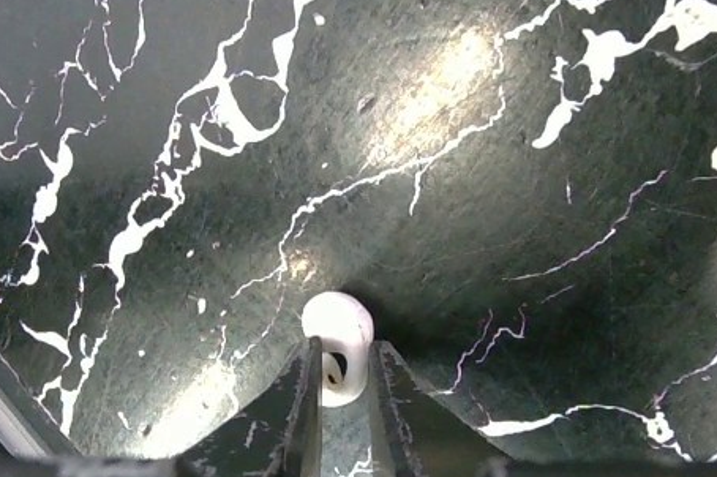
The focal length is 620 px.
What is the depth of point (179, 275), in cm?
17.8
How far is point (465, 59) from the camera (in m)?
0.133
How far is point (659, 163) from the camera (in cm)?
12.2
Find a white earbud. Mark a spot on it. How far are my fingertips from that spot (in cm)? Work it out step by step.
Where the fingertips would meet: pixel (346, 354), depth ≈ 14.9 cm
White earbud: pixel (335, 318), depth ≈ 15.3 cm
Forward = object depth - fingertip depth = 15.3 - 14.9 = 0.4 cm
Right of the fingertips ≈ -0.3 cm
Down from the fingertips ≈ -0.8 cm
Distance = sqrt(forward^2 + right^2 + down^2) = sqrt(0.4^2 + (-0.3)^2 + (-0.8)^2) = 0.9 cm
